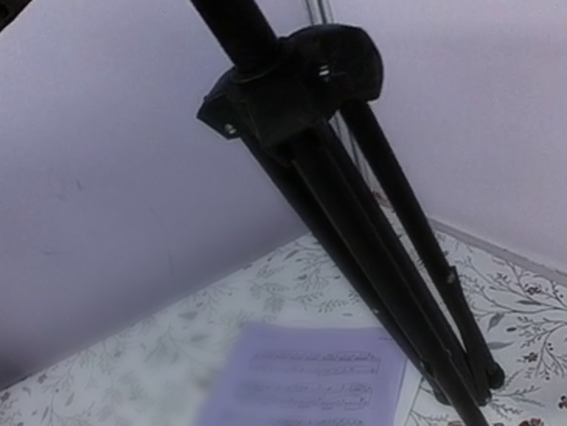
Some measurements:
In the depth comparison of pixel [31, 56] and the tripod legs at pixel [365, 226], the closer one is the tripod legs at pixel [365, 226].
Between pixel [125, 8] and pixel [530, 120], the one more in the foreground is pixel [530, 120].
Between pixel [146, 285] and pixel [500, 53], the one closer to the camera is pixel [500, 53].
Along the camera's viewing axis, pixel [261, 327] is sixty-six centimetres out.
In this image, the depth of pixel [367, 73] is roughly eighteen centimetres.
